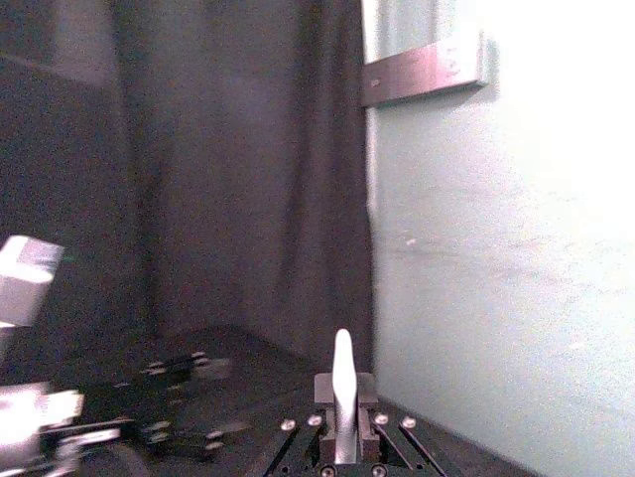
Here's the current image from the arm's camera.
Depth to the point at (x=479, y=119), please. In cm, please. Approximately 71.3 cm.
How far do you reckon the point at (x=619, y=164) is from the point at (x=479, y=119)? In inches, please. 9.2 in or so.
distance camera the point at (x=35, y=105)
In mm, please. It's 623 mm away.
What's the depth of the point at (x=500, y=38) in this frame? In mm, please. 669 mm from the camera.
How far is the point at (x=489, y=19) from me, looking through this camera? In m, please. Approximately 0.679 m.
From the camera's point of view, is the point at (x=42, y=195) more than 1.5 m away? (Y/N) N
